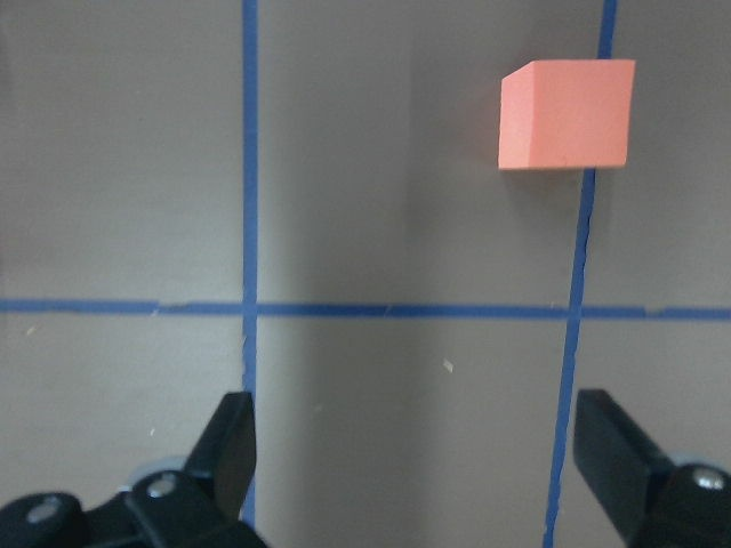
| gripper tip distance to the orange block at (567, 113) | 22.8 cm |
